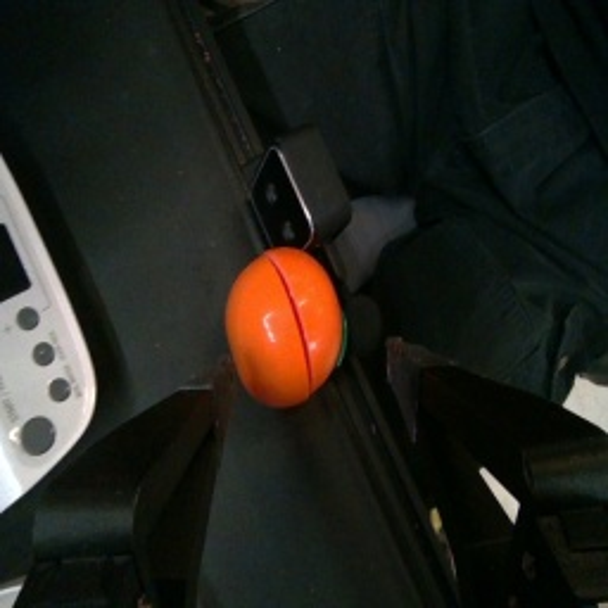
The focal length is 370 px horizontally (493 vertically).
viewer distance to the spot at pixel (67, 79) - 22 cm.
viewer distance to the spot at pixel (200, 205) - 23 cm.
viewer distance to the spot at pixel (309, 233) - 20 cm.
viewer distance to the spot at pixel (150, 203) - 23 cm.
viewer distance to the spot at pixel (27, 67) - 22 cm.
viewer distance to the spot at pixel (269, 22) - 44 cm.
